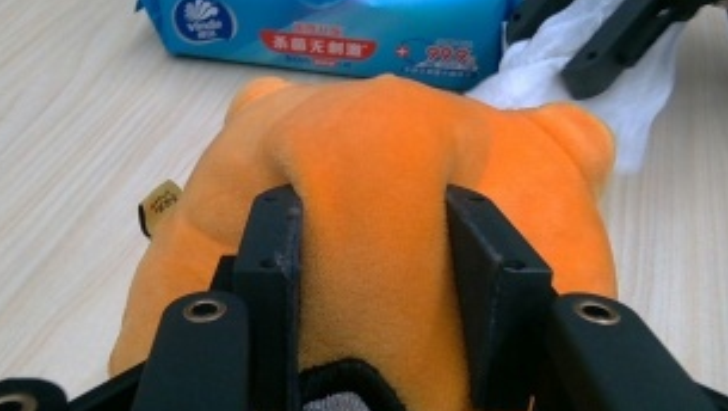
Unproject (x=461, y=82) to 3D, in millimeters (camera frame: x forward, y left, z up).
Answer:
(280, -52, 66)

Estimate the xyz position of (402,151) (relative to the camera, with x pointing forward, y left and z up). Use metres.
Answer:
(0.101, -0.007, 0.010)

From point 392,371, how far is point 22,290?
18.2cm

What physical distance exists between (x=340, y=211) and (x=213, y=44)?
0.216m

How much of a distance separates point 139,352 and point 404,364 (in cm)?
5.4

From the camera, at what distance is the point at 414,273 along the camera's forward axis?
92 mm

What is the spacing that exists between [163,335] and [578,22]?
0.626ft

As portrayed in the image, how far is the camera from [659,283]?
0.223 metres

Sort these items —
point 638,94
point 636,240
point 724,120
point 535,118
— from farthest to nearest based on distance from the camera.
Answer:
1. point 724,120
2. point 636,240
3. point 638,94
4. point 535,118

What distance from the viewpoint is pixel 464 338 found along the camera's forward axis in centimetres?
9.2

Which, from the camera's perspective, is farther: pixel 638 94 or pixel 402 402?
pixel 638 94

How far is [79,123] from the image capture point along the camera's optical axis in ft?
0.846

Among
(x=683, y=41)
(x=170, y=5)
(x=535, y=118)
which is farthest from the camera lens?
(x=683, y=41)

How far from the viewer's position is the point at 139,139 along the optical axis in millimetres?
253

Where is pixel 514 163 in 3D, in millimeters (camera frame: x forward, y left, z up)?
(132, -37, 11)

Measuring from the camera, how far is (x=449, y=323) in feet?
0.304

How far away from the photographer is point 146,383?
0.055 meters

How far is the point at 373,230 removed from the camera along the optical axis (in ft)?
0.306

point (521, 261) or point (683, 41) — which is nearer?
point (521, 261)

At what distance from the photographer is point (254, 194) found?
0.114 m

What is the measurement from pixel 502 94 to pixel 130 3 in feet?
0.851

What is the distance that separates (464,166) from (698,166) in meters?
0.200

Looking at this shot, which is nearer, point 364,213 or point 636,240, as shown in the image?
point 364,213
